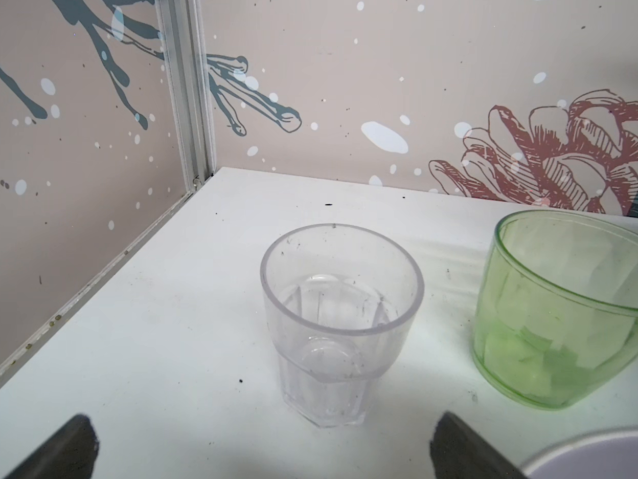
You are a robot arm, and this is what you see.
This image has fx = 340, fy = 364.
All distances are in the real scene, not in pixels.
Estimate the distance that separates the point at (453, 222) and the point at (273, 441). approx 29.5 centimetres
What's the difference between how far the point at (453, 222) is and how far the point at (14, 319) is from the camera? My estimate is 13.4 centimetres.
I need to know: is the point at (351, 395) over 8 centimetres from the camera? Answer yes or no. yes
How much distance separates the camera from the point at (273, 441)? Approximately 20.2 centimetres.
I want to know how far the point at (210, 73) is from the camera. That's 47.0 centimetres.
The point at (250, 331) vs the point at (555, 58), which is nearer the lens? I'd say the point at (250, 331).
Estimate how far the point at (210, 73) lies from the point at (351, 395) in the physical scene. Roughly 44.4 centimetres in a straight line.
